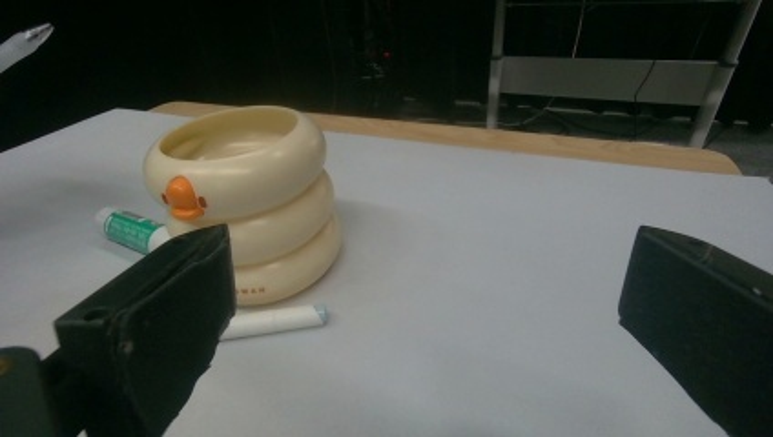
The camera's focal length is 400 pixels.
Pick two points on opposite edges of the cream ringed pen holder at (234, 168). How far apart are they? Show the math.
True size: about 12.6 cm
Opposite edges: (212, 116), (299, 290)
Apparent size = sqrt((299 - 212)^2 + (290 - 116)^2) = 195 px
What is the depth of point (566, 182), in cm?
33.7
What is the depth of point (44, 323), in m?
0.247
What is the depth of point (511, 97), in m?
2.042
